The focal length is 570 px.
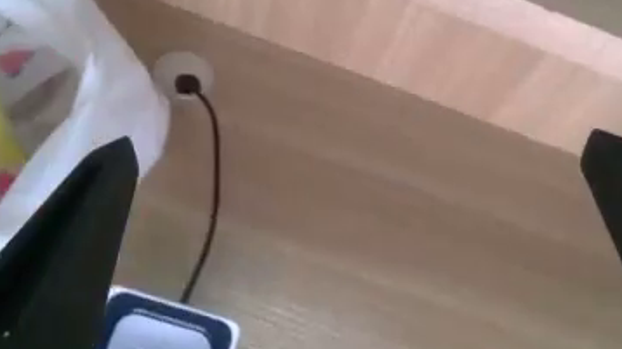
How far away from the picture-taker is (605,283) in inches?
21.87

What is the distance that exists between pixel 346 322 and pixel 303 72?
0.253 metres

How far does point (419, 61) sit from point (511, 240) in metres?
0.198

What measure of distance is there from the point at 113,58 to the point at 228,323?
0.725 feet

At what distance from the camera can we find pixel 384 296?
49.1 centimetres

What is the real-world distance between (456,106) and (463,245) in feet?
0.496

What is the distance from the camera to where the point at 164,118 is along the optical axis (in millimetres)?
509

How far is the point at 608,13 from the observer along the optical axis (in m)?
0.324

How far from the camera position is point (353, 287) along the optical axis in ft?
1.603

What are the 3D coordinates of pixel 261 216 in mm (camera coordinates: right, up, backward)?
(-44, -37, -499)

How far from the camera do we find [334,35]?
21.52 inches

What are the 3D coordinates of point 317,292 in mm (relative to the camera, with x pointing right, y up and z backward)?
(5, -101, -478)

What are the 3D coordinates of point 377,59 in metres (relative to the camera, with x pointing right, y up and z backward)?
(0.067, 0.115, -0.568)

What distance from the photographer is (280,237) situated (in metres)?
0.494

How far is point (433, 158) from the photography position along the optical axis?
0.574 metres

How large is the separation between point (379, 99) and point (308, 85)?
0.075 m

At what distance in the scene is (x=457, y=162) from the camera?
0.579 meters

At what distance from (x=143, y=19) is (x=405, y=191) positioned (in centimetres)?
30.6
